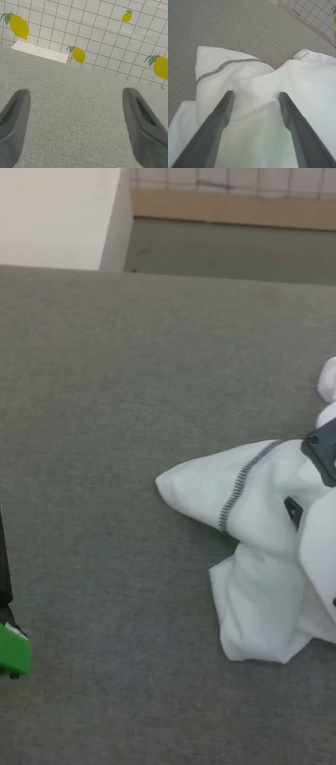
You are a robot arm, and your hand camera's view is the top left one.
How far is point (x=137, y=66) from me, looking through this camera?
[A] 0.956 meters [B] 0.150 meters [C] 0.516 meters [D] 0.278 meters
[A] 0.956 meters
the depth at point (x=33, y=2)?
[A] 1.541 meters [B] 0.471 meters [C] 0.851 meters [D] 0.260 meters
[C] 0.851 meters
Depth-wise, which is further back, point (x=126, y=156) or point (x=58, y=42)?
[A] point (x=58, y=42) [B] point (x=126, y=156)
[A] point (x=58, y=42)
Length of the straight line joining point (x=126, y=156) and point (x=55, y=27)?
[A] 0.718 meters [B] 1.478 meters
[A] 0.718 meters
What distance is point (x=160, y=70) from the camera at?
[A] 0.627 meters [B] 0.268 meters [C] 0.410 meters [D] 0.959 meters
[D] 0.959 meters
